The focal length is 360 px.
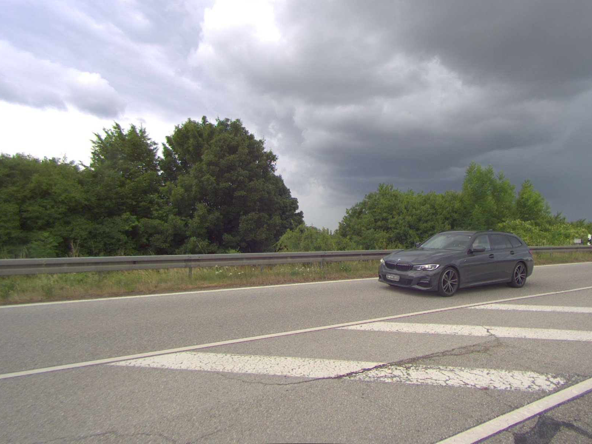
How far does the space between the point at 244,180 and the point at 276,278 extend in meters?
10.7

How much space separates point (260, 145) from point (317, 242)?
12.7 metres

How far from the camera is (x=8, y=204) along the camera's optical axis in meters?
15.1

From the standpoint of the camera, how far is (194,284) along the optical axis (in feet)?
28.3

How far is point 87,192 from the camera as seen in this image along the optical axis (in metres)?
17.7

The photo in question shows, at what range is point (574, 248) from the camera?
19903 mm

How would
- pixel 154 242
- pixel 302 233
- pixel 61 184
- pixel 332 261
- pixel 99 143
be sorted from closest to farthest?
pixel 332 261
pixel 302 233
pixel 61 184
pixel 154 242
pixel 99 143

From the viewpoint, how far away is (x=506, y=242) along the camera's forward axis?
9.17 m

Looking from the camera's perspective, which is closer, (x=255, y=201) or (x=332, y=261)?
(x=332, y=261)

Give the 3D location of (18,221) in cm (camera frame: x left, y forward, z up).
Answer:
(1308, 1756, 2)

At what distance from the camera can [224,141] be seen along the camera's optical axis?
19.5 m

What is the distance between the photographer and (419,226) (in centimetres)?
1986

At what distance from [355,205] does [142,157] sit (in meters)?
13.9

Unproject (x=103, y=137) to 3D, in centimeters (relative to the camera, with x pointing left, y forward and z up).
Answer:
(1118, 2154, 471)

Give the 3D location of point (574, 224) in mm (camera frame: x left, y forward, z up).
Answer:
(-21273, 27249, -160)

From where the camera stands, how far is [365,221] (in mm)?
21894

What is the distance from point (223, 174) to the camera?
19283 mm

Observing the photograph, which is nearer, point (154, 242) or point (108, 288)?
point (108, 288)

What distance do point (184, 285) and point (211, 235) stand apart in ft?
48.2

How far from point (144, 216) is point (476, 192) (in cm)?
1797

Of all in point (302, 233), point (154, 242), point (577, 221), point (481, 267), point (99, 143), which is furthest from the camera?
point (577, 221)

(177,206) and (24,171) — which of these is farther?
(177,206)

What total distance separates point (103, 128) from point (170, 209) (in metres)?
7.41
